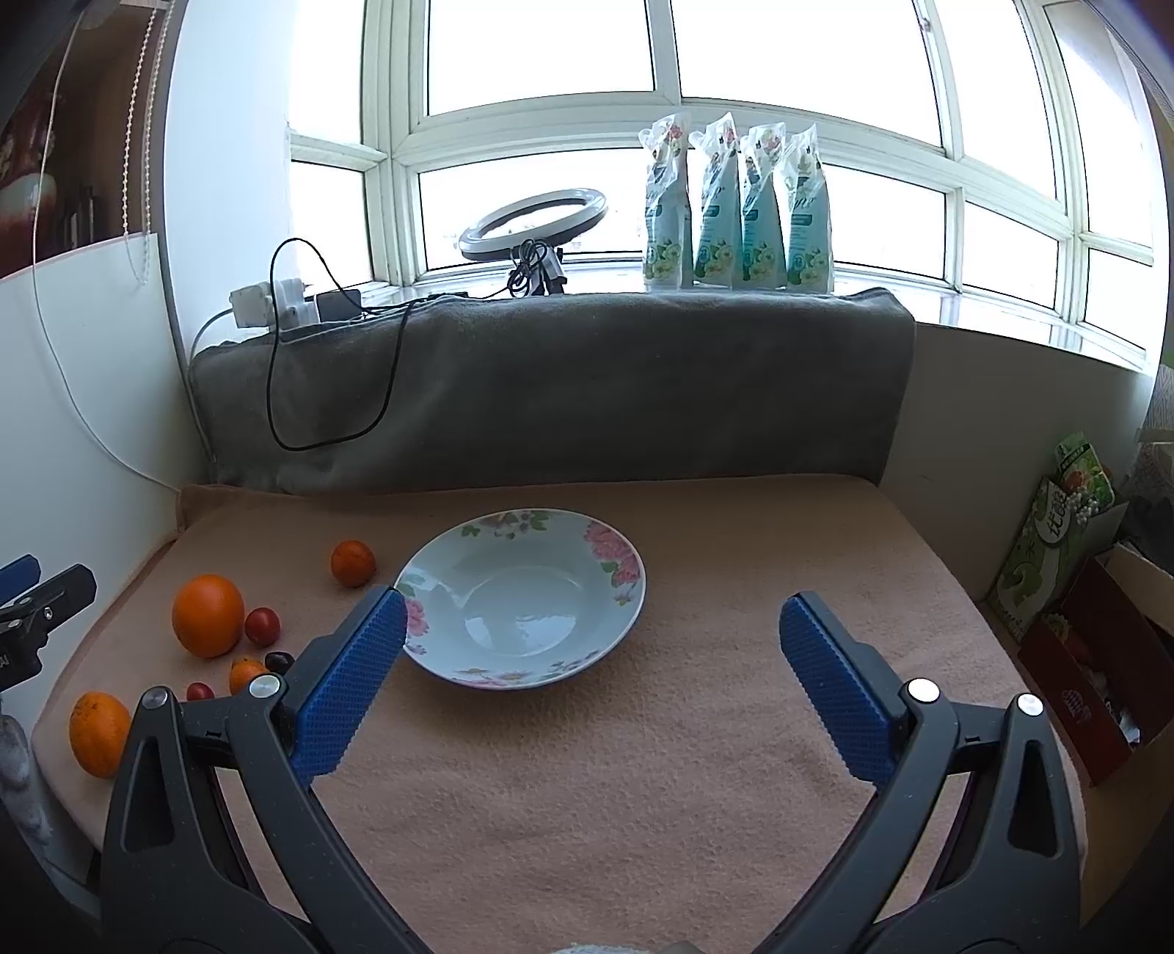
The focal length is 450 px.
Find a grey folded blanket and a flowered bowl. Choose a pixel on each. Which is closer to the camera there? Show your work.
Grey folded blanket: pixel (550, 381), depth ~ 38.4 cm
Flowered bowl: pixel (616, 578), depth ~ 31.1 cm
Depths: 31.1 < 38.4
Closer to the camera: flowered bowl
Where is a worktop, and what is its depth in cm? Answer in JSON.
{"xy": [661, 771], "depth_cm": 19.4}
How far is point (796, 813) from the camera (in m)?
0.16
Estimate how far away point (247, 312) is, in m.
0.40
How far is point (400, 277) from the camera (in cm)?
104.5
